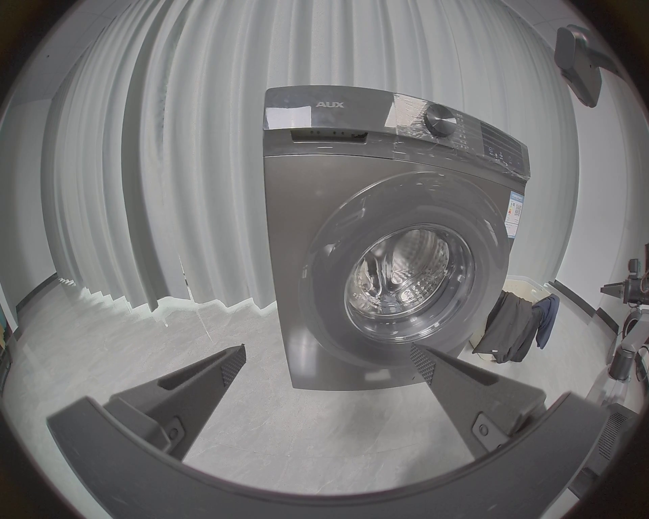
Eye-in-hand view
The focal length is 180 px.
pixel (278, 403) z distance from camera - 49.8 cm
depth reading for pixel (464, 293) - 35.3 cm
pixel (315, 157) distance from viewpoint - 25.7 cm
